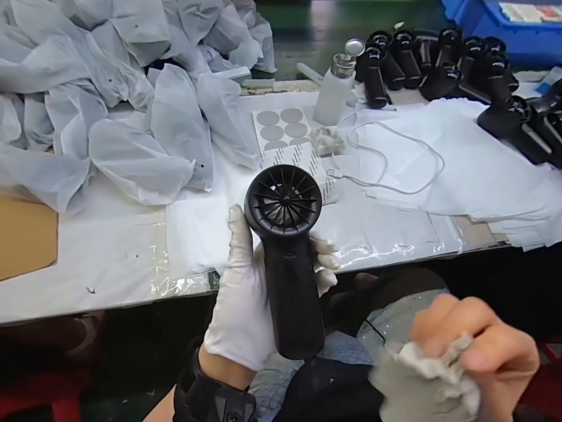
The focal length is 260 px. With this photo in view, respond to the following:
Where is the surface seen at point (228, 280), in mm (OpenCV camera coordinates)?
(-42, 55, 207)

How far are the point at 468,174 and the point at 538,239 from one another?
0.164 meters

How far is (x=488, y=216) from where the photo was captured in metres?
0.460

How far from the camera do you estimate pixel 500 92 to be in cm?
60.5

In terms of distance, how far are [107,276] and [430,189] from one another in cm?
55.4

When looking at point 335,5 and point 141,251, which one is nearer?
point 141,251

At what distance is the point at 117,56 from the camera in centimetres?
48.9

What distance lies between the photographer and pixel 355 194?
1.548 ft

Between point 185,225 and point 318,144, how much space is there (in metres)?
0.284

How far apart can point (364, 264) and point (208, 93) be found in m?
0.399

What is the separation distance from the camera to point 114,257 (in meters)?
0.393

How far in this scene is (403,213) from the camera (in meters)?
0.462

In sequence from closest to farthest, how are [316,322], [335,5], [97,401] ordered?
[316,322] < [97,401] < [335,5]

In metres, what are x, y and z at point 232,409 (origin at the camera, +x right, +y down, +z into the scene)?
(-0.036, 0.147, 0.193)

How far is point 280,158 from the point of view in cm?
49.6

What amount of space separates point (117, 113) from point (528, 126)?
0.823 m

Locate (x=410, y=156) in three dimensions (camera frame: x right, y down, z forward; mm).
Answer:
(259, -108, 518)

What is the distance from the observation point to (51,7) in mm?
457

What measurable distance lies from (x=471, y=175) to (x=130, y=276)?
0.597m

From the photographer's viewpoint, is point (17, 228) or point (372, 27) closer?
point (17, 228)

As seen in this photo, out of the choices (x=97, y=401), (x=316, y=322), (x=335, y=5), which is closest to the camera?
(x=316, y=322)

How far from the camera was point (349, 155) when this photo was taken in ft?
1.674

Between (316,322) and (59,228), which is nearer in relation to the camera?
(316,322)
